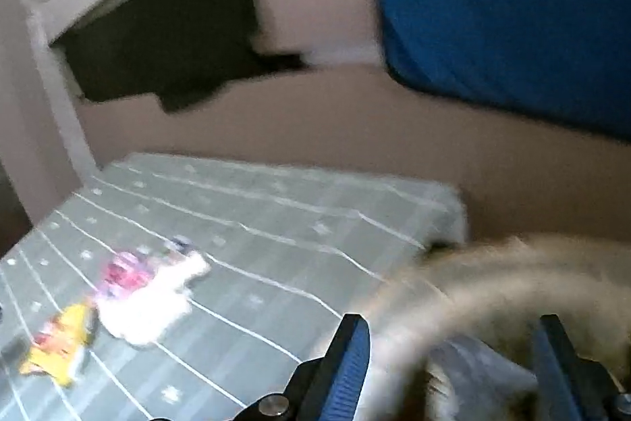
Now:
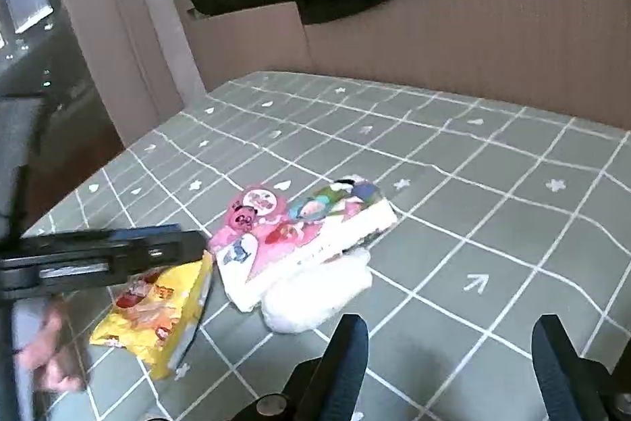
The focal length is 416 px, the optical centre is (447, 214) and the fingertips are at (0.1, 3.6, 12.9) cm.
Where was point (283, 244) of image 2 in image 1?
[134, 288]
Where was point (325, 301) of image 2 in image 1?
[160, 324]
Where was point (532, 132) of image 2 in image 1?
[314, 189]
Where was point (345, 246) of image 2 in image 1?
[175, 287]
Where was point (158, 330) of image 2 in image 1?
[62, 354]
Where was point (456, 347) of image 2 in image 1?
[239, 347]
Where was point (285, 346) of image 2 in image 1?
[145, 358]
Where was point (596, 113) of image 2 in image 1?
[368, 166]
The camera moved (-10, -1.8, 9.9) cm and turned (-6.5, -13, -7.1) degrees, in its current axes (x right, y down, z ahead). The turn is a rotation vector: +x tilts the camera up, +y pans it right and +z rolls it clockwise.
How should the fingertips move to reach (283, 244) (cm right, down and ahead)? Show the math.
Same point in image 1: (134, 288)
Lens distortion: too large to triangulate
Depth by eye ≈ 22.3 cm
Right of the camera ≈ -9.4 cm
Down from the camera ≈ 1.7 cm
Offset = (right, down, depth) - fingertips = (-9.4, 1.7, 22.3) - (0.1, 3.6, 12.9) = (-9.5, -1.9, 9.4) cm
Would the fingertips close on that exact spot? no
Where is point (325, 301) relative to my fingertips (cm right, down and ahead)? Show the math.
Same point in image 1: (160, 324)
Lens distortion: too large to triangulate
Depth by eye ≈ 20.8 cm
Right of the camera ≈ -6.4 cm
Down from the camera ≈ 4.5 cm
Offset = (right, down, depth) - fingertips = (-6.4, 4.5, 20.8) - (0.1, 3.6, 12.9) = (-6.5, 0.9, 7.9) cm
Would the fingertips close on that exact spot? no
